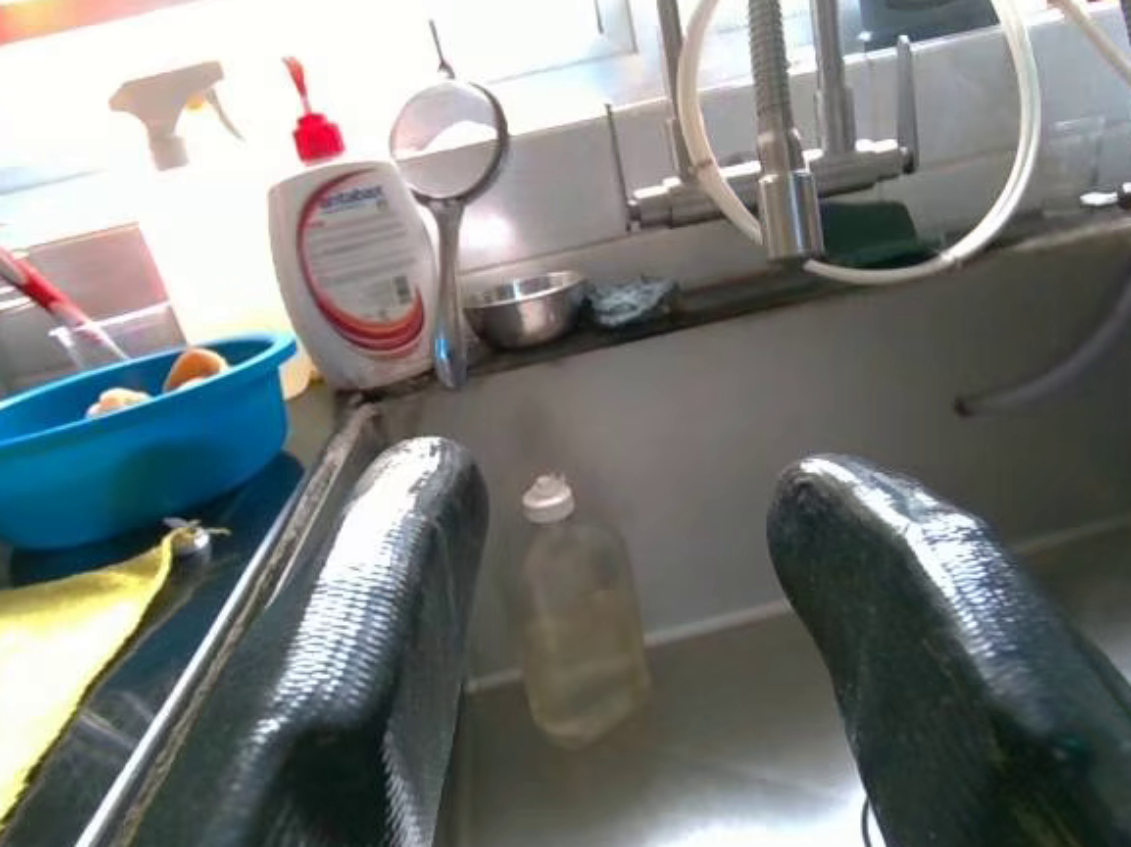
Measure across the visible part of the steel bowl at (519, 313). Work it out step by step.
True span ~ 7.5 cm
Edges: (470, 326), (582, 298)
Span in the image = sqrt((582 - 470)**2 + (326 - 298)**2) = 115 px
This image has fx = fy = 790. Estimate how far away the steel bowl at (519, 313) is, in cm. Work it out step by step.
Depth = focal length * true span / span in the image = 790 * 7.5 / 115 = 51.5 cm
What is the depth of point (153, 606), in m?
0.271
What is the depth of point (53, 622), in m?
0.271
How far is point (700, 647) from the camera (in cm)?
58.4
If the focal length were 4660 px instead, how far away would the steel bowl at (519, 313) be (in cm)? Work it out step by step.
Depth = focal length * true span / span in the image = 4660 * 7.5 / 115 = 303.9 cm
